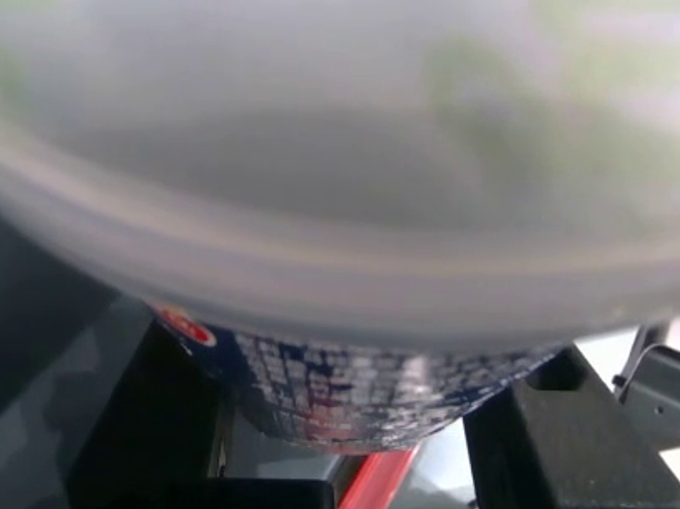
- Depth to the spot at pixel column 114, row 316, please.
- The camera is 9.8 in from the spot at pixel column 114, row 316.
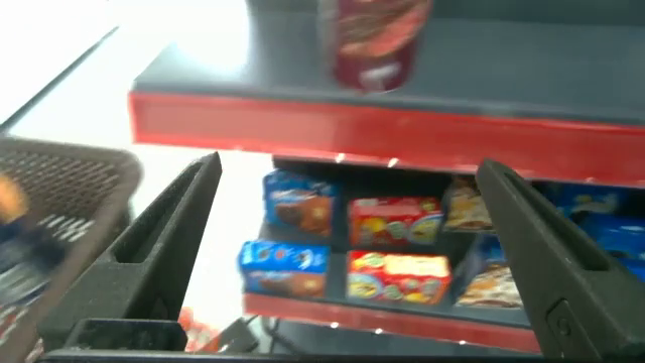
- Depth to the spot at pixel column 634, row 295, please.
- The camera is 2.8 in from the spot at pixel column 634, row 295.
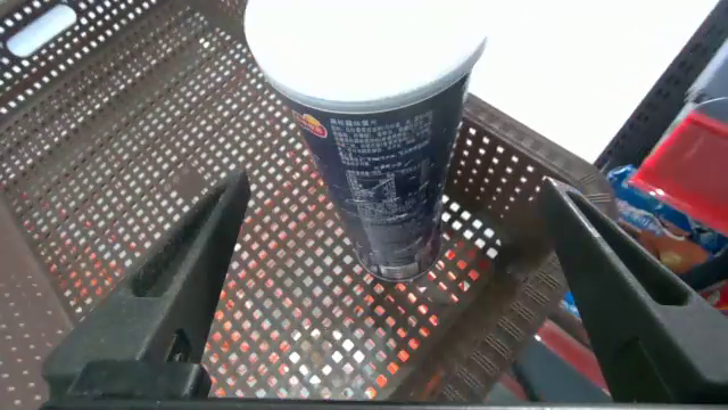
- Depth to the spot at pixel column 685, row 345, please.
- The camera is 2.7 in from the spot at pixel column 685, row 345.
